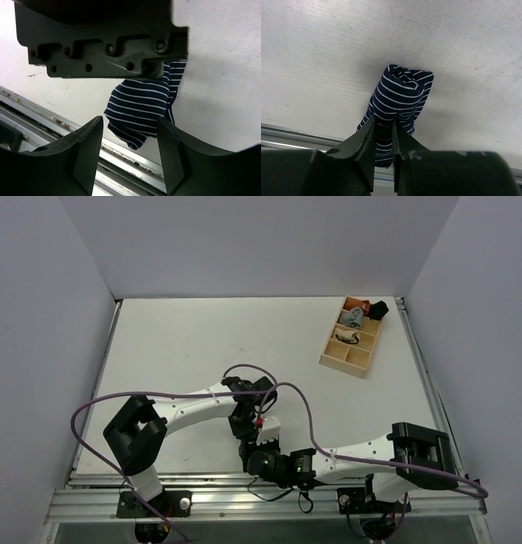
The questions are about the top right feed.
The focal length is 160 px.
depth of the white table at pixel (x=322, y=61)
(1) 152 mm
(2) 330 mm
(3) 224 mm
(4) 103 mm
1
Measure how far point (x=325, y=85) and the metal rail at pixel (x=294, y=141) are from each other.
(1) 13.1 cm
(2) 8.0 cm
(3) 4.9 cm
1
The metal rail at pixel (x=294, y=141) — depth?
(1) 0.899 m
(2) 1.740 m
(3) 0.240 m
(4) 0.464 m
3
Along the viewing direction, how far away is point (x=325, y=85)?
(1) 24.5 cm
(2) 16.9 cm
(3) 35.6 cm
2
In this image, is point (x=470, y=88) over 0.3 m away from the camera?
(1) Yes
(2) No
2
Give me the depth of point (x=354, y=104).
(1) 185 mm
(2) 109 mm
1
